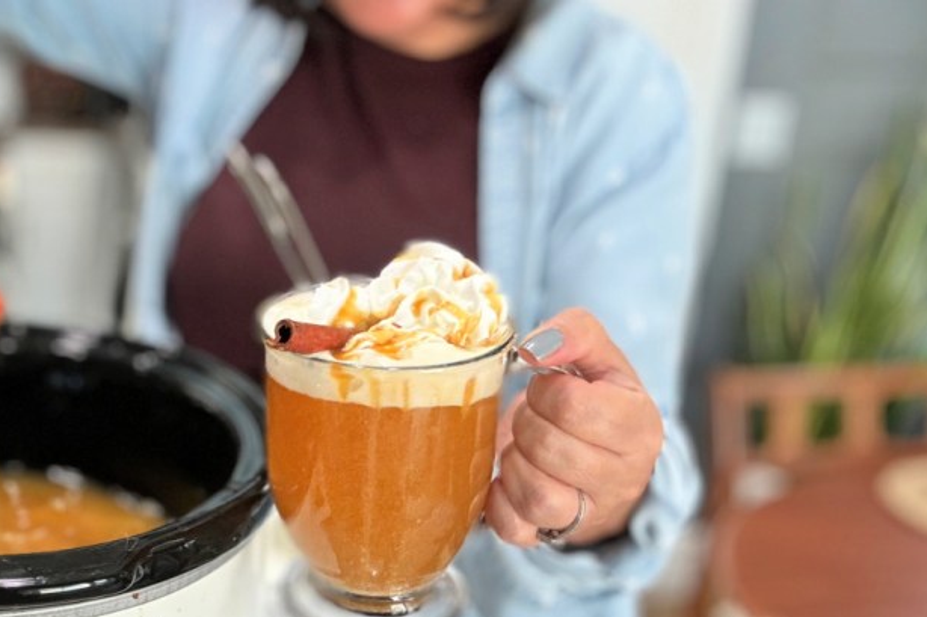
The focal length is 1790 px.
Operator: How broad is the cinnamon stick near x=308, y=337? I need it in mm. No need to be exact.
Robot: 11 mm
Operator: distance camera the cinnamon stick near x=308, y=337
I need it in mm. No need to be exact.
Robot: 668 mm
Operator: How far away from the viewer does the glass mug near x=379, y=485 sit? I need it in mm. No need to be exact.
Robot: 683 mm
